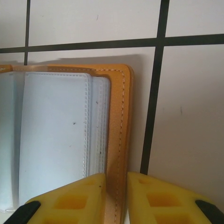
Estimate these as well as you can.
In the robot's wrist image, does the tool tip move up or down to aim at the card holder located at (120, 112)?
Up
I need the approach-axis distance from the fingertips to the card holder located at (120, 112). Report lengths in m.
0.01m
